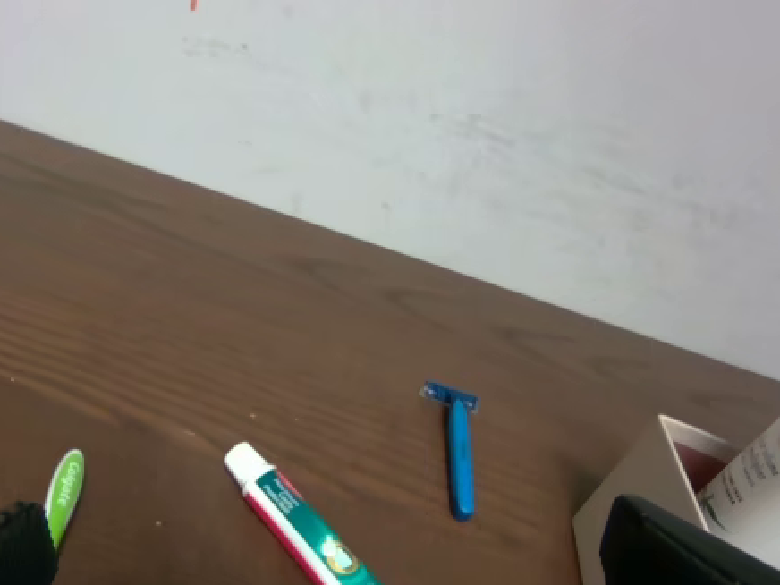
In the gripper's forward direction, the gap from the tips to the container located at (632,474) measures 168 mm.
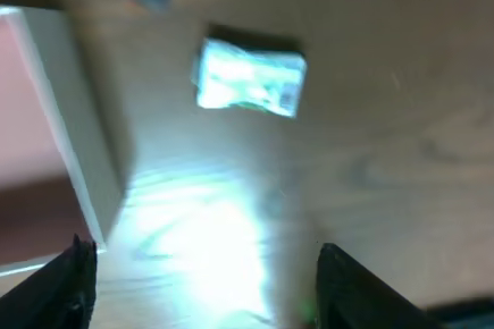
In the gripper's forward direction, the gap from the tips to the green-white packet located at (251,78) measures 229 mm.
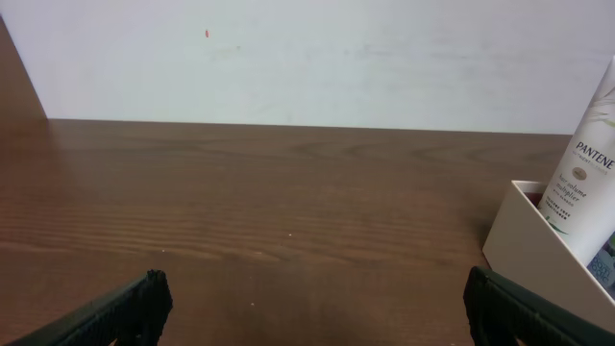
In the gripper's forward direction, the gap from the tips to the tube located at (587,173) measures 133 mm.
